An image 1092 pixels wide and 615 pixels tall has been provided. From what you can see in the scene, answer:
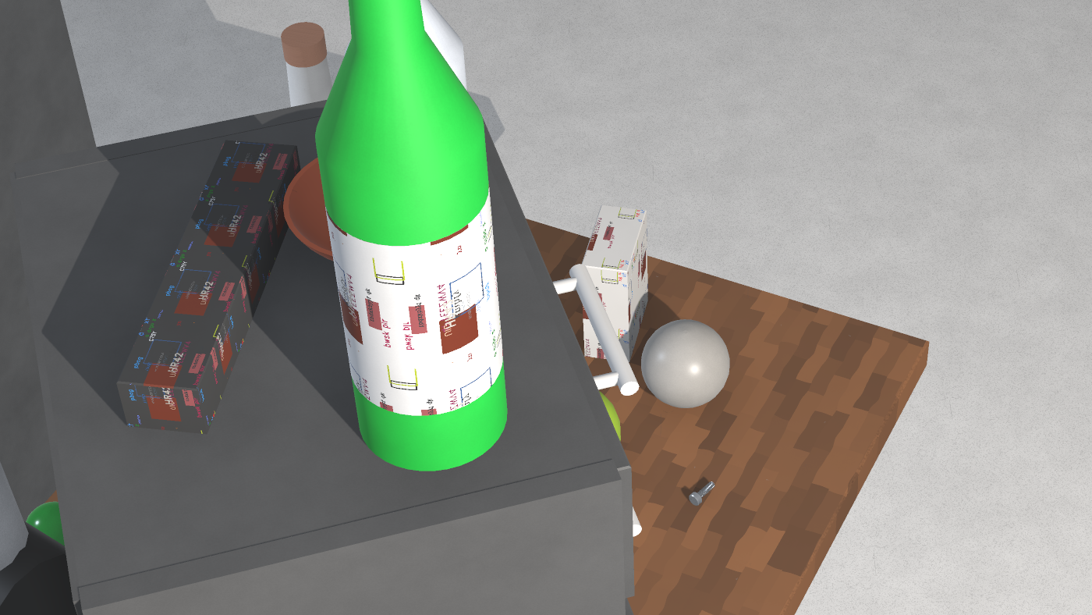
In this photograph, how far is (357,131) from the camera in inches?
35.81

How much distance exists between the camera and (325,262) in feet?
3.80

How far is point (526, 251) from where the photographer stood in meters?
1.18

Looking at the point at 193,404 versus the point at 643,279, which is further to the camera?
the point at 643,279

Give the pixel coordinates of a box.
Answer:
(210, 291)

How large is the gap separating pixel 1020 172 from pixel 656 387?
1.49m

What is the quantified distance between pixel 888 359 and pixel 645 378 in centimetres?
19.7

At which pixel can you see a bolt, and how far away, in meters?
(701, 493), 1.517 meters

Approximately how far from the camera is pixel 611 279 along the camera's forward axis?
61.80 inches

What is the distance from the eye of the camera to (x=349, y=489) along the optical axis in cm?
103.5

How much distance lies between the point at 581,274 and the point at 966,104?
74.98 inches

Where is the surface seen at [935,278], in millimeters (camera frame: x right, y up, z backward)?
(514, 39, -2761)

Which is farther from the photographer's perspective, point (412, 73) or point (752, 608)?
point (752, 608)

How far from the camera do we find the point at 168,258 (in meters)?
1.17

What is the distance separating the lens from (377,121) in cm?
90.4

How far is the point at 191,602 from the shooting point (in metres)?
1.00

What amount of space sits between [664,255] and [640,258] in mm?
1207

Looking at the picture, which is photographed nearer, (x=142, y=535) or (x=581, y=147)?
(x=142, y=535)

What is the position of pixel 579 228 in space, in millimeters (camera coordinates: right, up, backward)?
(45, 108, -2865)
